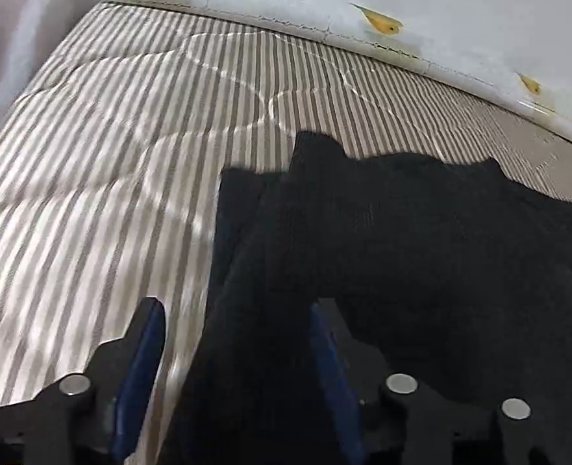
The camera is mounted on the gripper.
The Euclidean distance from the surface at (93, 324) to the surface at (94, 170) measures 10 cm.
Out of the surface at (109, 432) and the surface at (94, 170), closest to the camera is the surface at (109, 432).
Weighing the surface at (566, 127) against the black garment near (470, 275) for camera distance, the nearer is the black garment near (470, 275).
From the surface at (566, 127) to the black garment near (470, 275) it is 44 cm.
